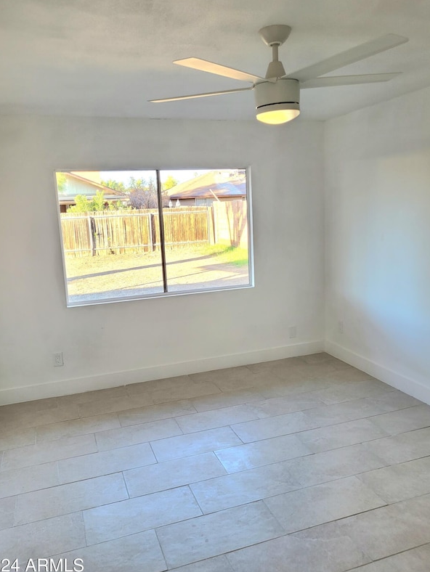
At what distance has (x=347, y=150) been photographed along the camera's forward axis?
4.01 metres

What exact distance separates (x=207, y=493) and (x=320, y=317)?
2615mm

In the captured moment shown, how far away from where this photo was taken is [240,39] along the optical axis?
207 centimetres

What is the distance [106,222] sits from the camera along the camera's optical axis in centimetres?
379

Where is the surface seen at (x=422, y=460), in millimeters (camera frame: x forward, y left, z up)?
(2641, -1272, -1072)

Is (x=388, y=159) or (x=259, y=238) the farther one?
(x=259, y=238)

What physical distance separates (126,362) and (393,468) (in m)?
2.37

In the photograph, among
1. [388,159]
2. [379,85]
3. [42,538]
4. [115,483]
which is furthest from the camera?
[388,159]

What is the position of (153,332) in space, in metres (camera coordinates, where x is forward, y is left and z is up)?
(4.00, 0.57, -0.44)

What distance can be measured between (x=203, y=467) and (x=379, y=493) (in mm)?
1023

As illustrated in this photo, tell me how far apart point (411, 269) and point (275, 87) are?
2.03m

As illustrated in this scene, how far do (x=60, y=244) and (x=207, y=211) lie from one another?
139 centimetres

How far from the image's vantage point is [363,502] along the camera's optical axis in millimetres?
2300

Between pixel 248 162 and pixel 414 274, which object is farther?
pixel 248 162

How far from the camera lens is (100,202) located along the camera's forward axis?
147 inches

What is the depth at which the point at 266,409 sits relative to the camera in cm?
339

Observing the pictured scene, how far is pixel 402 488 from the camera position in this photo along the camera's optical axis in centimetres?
240

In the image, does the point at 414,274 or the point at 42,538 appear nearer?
the point at 42,538

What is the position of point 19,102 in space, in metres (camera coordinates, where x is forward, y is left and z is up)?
(3.03, 1.39, 1.31)

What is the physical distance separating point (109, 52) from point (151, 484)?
7.79 ft

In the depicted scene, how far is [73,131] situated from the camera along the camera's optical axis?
3529 millimetres

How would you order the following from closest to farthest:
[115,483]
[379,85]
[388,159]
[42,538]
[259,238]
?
1. [42,538]
2. [115,483]
3. [379,85]
4. [388,159]
5. [259,238]

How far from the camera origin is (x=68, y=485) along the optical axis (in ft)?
8.31
